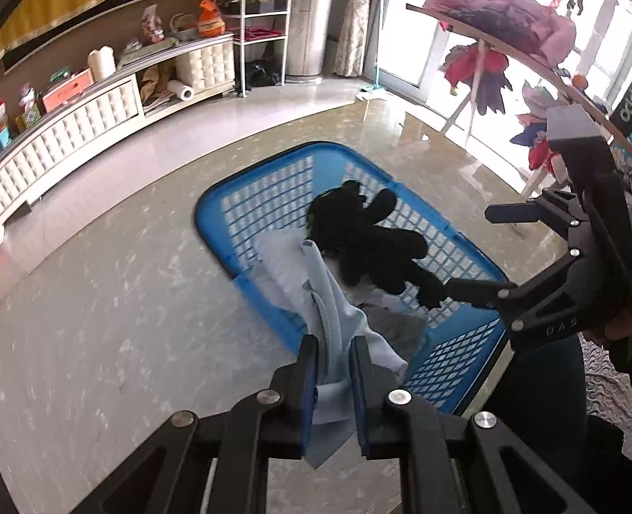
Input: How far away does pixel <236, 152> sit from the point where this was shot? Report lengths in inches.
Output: ~18.8 inches
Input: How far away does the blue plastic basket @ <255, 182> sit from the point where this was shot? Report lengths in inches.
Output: ~10.0 inches
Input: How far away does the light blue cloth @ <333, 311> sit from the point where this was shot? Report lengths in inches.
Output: ~5.0 inches
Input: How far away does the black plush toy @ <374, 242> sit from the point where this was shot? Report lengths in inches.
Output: ~9.5 inches
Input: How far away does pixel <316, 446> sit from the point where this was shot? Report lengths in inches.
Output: ~4.2 inches
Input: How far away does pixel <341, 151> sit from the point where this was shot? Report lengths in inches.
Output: ~11.3 inches
